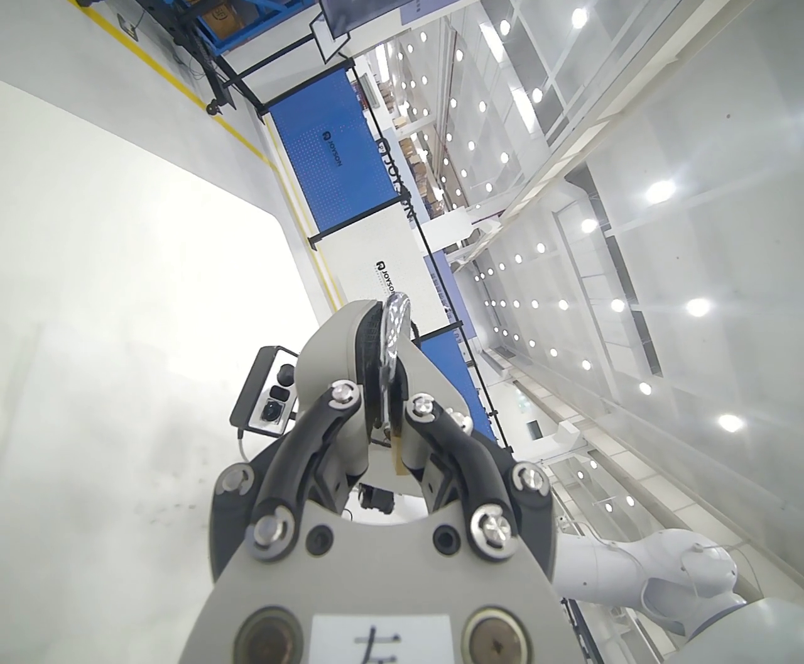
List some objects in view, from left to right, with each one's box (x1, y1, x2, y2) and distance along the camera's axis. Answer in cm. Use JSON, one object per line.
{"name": "blue metal cart", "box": [157, 0, 317, 56], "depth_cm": 220.6}
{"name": "cardboard box", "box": [189, 0, 244, 39], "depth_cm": 211.2}
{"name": "blue partition panel", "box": [269, 69, 397, 231], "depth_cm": 321.0}
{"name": "white partition panel", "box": [317, 204, 448, 334], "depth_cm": 333.3}
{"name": "black monitor", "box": [320, 0, 410, 39], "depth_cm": 202.1}

